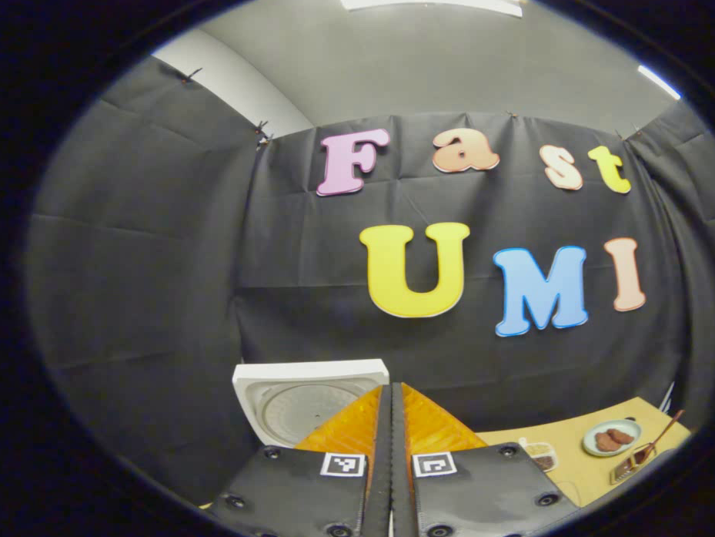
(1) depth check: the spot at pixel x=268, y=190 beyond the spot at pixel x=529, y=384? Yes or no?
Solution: yes
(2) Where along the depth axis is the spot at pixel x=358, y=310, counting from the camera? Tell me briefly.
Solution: About 818 mm from the camera.
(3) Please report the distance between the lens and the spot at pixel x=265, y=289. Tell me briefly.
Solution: It's roughly 912 mm from the lens.
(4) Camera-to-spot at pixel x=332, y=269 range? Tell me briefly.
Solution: About 869 mm.
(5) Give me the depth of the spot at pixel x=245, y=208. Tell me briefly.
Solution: About 1009 mm from the camera.
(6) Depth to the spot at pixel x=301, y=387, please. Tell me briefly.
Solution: 342 mm, roughly.
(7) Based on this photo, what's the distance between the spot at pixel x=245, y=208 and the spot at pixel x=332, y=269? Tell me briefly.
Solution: Roughly 548 mm in a straight line.
